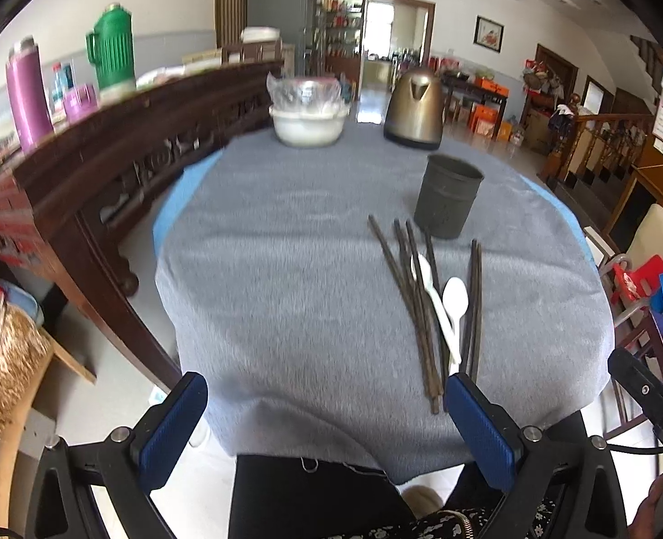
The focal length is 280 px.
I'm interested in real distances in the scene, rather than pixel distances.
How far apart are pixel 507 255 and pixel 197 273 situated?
1.380ft

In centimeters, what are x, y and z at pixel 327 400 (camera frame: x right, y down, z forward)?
(-0.3, 10.5, 20.7)

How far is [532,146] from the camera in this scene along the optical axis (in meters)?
3.429

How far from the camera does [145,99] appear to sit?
0.323m

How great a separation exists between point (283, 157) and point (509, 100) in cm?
488.0

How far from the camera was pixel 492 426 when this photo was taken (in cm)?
6.7

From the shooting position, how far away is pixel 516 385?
8.52 inches

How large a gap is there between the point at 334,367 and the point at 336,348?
0.019m

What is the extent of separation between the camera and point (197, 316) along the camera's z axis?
0.265 m

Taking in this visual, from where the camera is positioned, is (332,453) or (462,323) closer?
(332,453)

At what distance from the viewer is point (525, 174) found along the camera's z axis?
8.030ft

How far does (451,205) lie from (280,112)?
424 mm

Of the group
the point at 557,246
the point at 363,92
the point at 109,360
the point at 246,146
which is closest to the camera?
the point at 557,246

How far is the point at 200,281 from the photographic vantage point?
289mm

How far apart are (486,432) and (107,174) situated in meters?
0.491

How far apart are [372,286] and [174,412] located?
245mm

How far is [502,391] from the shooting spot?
0.697 ft

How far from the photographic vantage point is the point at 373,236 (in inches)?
14.10

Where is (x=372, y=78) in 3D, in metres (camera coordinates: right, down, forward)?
(0.734, -3.358, 4.025)

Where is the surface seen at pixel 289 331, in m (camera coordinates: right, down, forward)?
(-0.039, 0.056, 0.251)

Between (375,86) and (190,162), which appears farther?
(375,86)

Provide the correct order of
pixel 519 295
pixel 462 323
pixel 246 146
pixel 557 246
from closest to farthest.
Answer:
pixel 462 323 → pixel 519 295 → pixel 557 246 → pixel 246 146

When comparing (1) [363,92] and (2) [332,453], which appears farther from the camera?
(1) [363,92]
